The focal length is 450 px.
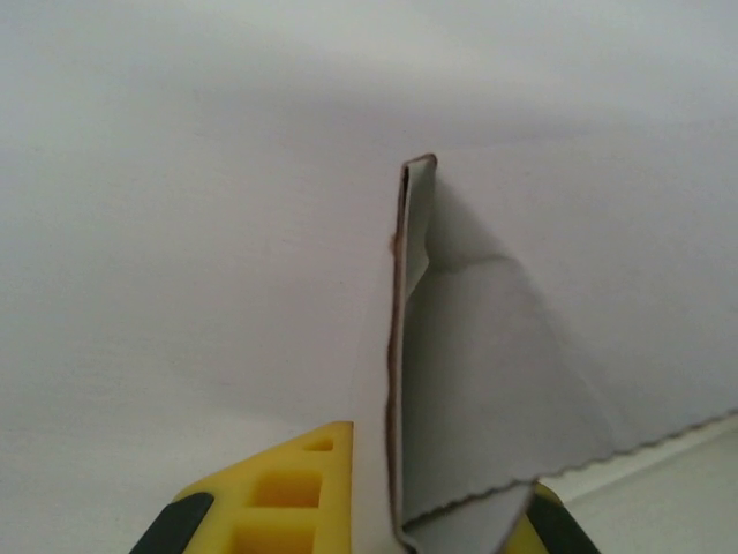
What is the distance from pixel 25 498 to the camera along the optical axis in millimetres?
142

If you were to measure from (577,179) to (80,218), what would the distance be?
0.748ft

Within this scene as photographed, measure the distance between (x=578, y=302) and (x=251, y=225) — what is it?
149 millimetres

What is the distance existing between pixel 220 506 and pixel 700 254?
273mm

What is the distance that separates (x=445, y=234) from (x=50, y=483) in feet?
0.564

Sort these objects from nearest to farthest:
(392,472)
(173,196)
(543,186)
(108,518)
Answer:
(392,472) < (108,518) < (173,196) < (543,186)

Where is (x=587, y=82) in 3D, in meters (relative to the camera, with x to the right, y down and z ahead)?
(0.129, -0.113, 0.261)

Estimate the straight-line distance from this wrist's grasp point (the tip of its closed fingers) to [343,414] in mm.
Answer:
87

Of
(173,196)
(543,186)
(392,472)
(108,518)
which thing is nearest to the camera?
(392,472)

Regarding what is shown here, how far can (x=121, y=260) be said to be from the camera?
166 millimetres

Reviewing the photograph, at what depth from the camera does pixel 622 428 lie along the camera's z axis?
194mm

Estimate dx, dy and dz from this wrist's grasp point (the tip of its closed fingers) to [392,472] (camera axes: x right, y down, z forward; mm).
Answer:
(2, -5, -24)

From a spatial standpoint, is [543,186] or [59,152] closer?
[59,152]

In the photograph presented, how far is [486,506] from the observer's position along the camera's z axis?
0.198ft

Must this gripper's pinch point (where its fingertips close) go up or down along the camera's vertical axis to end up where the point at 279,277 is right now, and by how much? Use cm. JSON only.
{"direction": "up", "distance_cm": 3.4}

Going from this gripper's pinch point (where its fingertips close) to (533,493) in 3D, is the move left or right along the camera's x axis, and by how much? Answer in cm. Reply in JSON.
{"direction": "right", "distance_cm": 2.2}

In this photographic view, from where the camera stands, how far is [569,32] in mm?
266

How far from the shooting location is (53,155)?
16.6 centimetres

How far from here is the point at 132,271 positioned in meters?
0.166

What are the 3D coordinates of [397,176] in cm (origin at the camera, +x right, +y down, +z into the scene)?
(1.5, -4.6, 20.8)

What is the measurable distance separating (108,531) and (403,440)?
0.406 feet

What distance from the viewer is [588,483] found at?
0.632ft

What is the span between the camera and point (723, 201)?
25.8cm

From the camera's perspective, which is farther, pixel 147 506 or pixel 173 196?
pixel 173 196

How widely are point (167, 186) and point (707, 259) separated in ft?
0.889

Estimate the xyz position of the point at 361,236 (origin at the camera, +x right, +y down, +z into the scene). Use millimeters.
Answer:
(-2, -18, 197)

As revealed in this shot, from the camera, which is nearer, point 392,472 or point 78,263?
point 392,472
